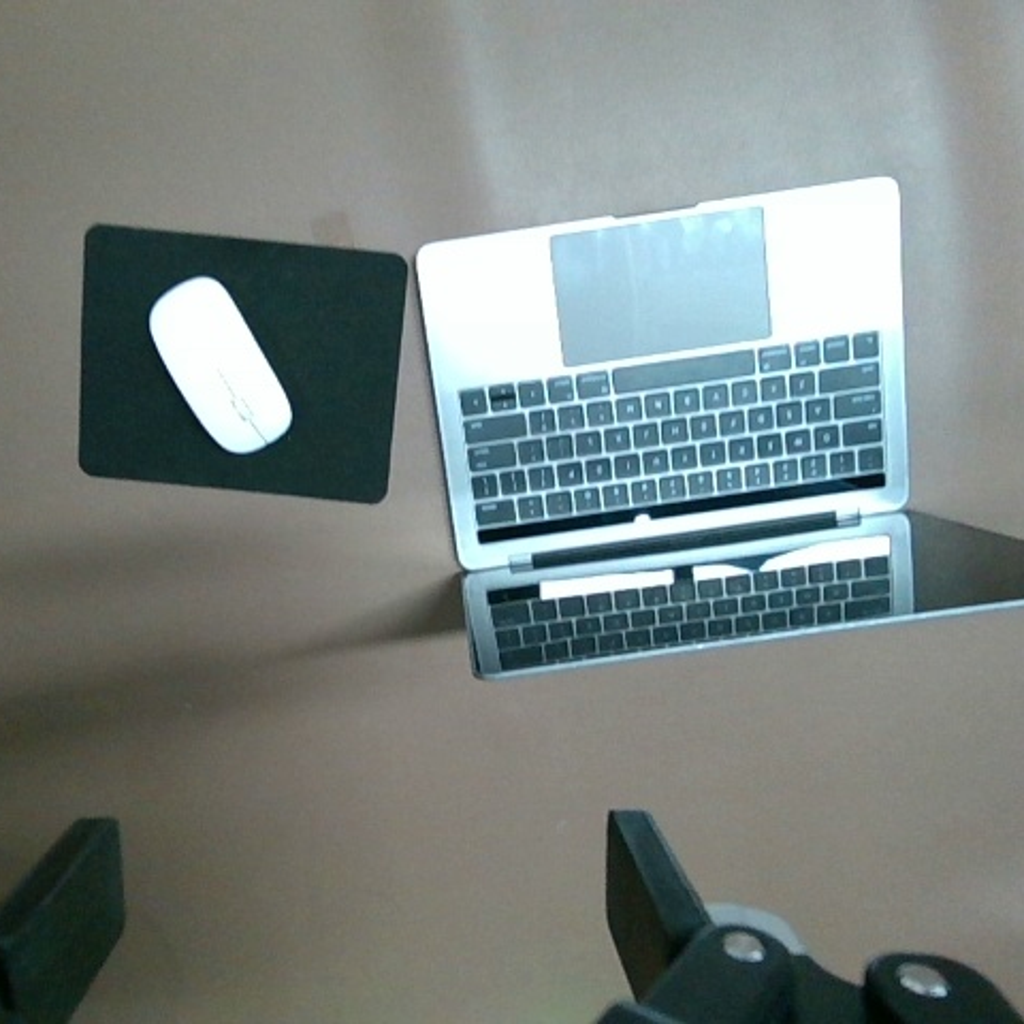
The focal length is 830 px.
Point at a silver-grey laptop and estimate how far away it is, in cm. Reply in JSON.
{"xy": [673, 385], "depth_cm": 53.0}
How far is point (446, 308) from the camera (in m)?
0.522
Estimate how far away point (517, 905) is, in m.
0.607
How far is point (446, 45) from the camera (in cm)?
49.8
